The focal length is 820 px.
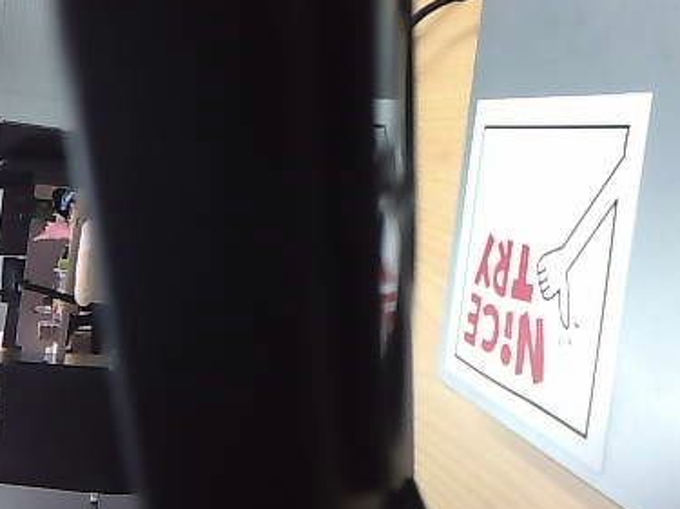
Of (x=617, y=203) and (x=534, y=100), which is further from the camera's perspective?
(x=534, y=100)

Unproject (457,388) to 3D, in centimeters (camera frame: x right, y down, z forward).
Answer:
(3.8, 4.3, 26.7)

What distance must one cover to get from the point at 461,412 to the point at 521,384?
3.21 inches

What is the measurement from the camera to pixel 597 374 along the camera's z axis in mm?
197

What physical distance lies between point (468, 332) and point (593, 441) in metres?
0.072

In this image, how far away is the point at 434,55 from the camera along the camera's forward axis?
362 mm

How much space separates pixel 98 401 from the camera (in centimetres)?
278.3

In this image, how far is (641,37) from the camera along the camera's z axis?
0.188 meters

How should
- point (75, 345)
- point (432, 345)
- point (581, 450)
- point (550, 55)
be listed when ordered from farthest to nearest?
point (75, 345) → point (432, 345) → point (550, 55) → point (581, 450)

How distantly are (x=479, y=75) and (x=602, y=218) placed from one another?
0.298 ft

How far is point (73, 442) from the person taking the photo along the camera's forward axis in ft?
9.026

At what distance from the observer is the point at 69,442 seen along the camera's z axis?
9.019ft

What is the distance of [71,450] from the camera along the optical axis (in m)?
2.746

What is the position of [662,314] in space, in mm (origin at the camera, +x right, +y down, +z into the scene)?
(70, 13, 175)

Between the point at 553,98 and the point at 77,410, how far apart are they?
2742 millimetres

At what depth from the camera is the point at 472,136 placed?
27.1cm

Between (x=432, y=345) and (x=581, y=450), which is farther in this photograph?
(x=432, y=345)
